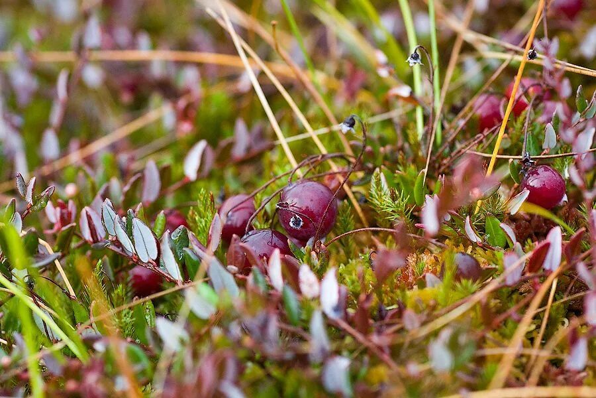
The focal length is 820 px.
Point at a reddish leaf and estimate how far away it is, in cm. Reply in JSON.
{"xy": [151, 183], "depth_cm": 17.4}
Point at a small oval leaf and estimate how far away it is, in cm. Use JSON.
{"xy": [144, 241], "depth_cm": 14.7}
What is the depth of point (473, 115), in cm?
17.2
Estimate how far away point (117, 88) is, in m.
0.231
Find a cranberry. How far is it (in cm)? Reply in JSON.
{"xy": [306, 209], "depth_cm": 15.0}
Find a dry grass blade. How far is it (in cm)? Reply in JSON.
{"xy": [298, 116], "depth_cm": 18.1}
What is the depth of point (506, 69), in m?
0.192
